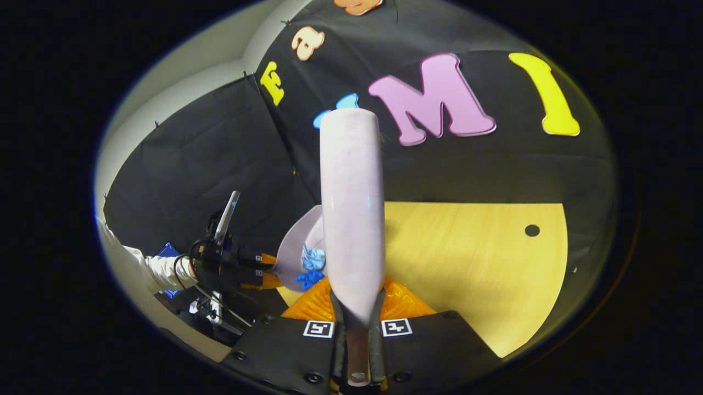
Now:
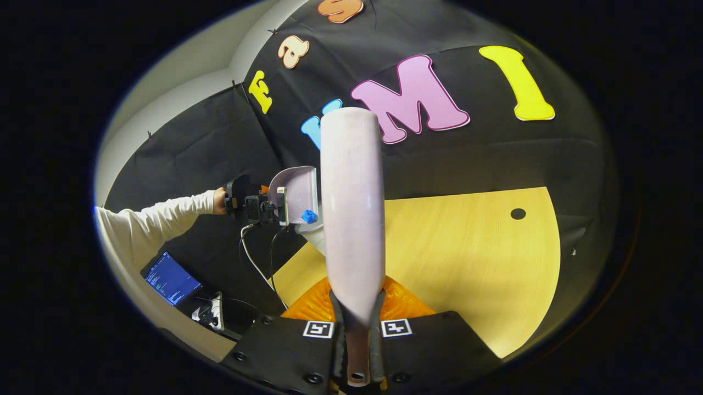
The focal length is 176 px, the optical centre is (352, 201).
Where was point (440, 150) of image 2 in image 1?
[462, 157]
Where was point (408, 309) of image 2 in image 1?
on the gripper
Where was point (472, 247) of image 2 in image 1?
[483, 263]
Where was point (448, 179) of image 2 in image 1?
[466, 186]
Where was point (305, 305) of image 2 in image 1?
on the gripper
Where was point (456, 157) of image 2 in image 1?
[477, 166]
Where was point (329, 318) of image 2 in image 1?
on the gripper
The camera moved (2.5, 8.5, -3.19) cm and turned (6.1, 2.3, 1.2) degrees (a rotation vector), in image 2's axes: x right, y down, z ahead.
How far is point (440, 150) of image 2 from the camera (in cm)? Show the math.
In image 1: (462, 157)
Lens distortion: too large to triangulate
Estimated depth ≈ 54.2 cm
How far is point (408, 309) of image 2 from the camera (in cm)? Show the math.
In image 1: it moves with the camera, so can't triangulate
Estimated depth ≈ 7.9 cm
